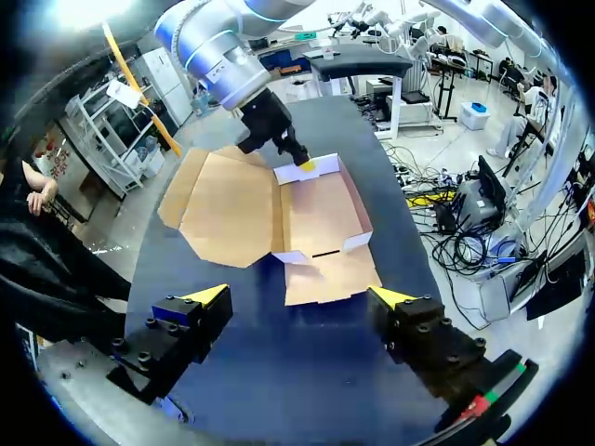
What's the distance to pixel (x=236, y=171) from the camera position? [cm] 33.8cm
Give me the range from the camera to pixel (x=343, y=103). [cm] 58.7cm
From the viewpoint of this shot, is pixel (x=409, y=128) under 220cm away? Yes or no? yes
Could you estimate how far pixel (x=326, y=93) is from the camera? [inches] 50.5in
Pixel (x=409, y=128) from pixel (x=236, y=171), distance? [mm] 1926mm
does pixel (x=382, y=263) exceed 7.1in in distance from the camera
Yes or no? yes
